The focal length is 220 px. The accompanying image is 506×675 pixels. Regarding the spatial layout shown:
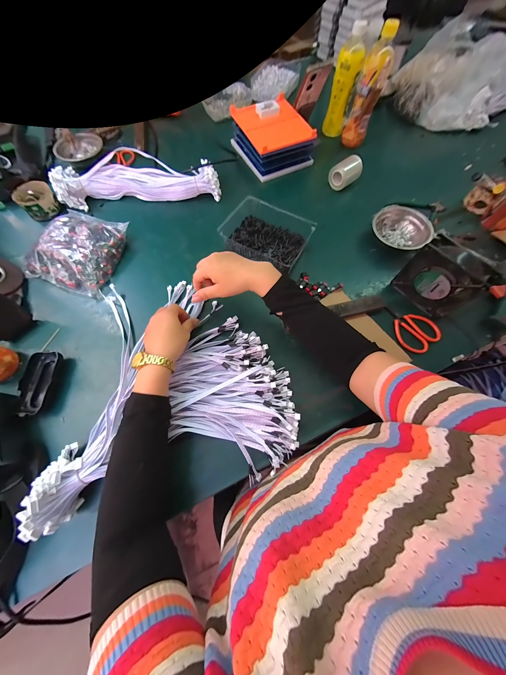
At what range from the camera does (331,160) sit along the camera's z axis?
696 millimetres

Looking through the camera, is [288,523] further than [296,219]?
No

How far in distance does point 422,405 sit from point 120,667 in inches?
13.33

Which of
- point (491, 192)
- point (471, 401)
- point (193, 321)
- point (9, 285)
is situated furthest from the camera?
point (491, 192)

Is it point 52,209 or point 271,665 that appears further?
point 52,209

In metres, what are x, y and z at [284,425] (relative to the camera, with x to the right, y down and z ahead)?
(0.051, 0.143, 0.351)

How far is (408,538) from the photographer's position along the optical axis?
0.17m

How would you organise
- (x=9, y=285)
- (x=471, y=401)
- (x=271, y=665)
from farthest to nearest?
(x=9, y=285), (x=471, y=401), (x=271, y=665)

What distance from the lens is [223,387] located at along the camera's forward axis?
37.7 centimetres

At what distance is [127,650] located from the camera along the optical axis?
6.62 inches

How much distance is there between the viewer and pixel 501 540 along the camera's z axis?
14.4 cm

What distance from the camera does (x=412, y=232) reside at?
1.726 feet

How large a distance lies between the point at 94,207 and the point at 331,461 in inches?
30.46

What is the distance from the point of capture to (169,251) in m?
0.53

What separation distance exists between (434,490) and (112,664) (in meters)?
0.29

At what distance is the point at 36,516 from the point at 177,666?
244 mm

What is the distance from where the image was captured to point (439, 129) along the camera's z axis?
0.71 m

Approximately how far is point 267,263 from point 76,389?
418 mm

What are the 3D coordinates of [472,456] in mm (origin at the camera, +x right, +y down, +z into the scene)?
(183, 99, 180)

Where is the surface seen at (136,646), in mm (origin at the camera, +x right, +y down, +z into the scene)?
(-91, 241, 169)

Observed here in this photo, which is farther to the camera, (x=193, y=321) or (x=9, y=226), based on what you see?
(x=9, y=226)

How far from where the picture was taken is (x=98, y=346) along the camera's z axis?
436mm

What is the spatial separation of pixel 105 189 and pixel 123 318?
38.8cm
